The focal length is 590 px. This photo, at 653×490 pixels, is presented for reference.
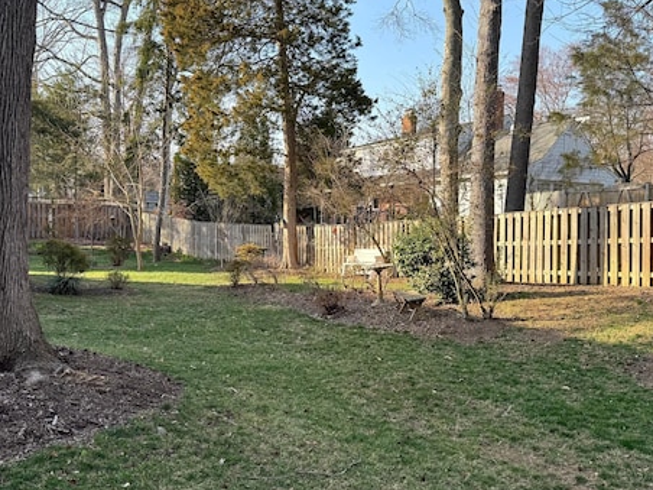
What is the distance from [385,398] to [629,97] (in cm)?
514

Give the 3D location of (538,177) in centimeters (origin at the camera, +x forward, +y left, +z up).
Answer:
(2296, -834, 267)

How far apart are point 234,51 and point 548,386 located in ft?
46.1

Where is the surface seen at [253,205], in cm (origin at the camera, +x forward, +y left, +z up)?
(2282, 276, 149)

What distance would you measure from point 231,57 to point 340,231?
5.78 meters

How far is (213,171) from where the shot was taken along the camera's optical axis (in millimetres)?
17793

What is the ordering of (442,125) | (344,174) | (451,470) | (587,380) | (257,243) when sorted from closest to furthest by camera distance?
(451,470), (587,380), (442,125), (344,174), (257,243)

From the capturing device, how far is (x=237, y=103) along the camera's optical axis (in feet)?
54.9

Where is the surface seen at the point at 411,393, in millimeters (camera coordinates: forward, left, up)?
(5144, -738, -1296)

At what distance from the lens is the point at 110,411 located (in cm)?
407

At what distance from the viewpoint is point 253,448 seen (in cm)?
376

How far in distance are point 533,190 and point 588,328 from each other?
55.4ft

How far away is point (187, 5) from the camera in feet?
54.5

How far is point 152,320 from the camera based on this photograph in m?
8.93

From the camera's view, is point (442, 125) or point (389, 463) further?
point (442, 125)

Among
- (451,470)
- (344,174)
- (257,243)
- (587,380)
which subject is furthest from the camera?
(257,243)

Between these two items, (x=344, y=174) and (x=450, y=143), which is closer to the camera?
(x=450, y=143)

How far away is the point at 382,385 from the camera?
5426mm

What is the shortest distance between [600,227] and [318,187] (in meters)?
8.95

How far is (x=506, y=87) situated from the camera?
27078mm

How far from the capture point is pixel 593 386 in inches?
202

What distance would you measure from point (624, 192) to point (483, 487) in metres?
13.8

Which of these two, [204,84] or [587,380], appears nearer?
[587,380]
